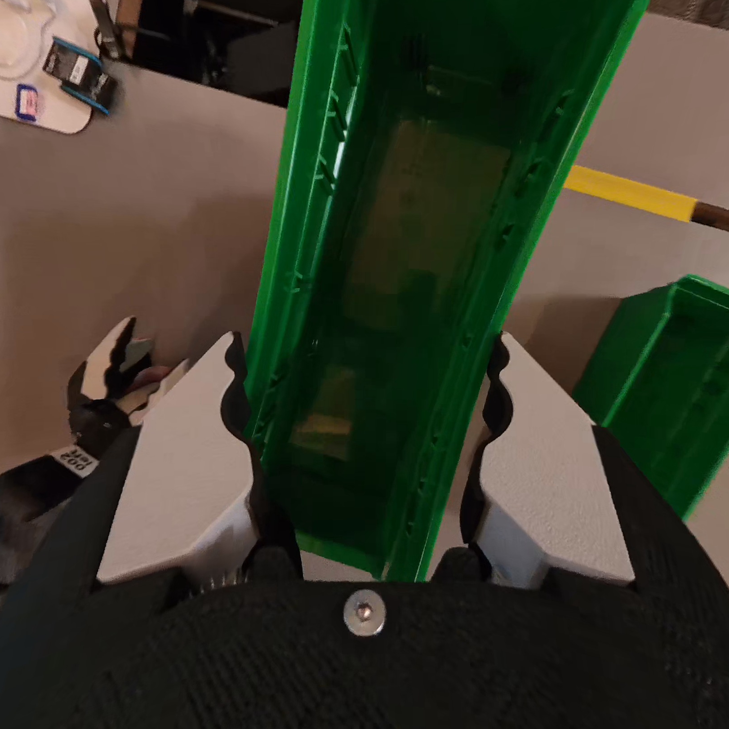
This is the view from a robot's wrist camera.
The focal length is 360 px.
Which is nearest the camera out of the point at (85,557) and the point at (35,115)? Return JSON.
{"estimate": "point at (85,557)"}

Estimate the camera's range to the point at (25,295). (Unit: centimetres) Return JSON.
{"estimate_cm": 48}

Need to know the nearer one: the point at (268,367) or the point at (606,315). Return JSON.
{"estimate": "point at (268,367)"}

Give the depth of the point at (227,300) relative to the camera. (Unit: centimetres) Return JSON.
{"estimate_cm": 45}

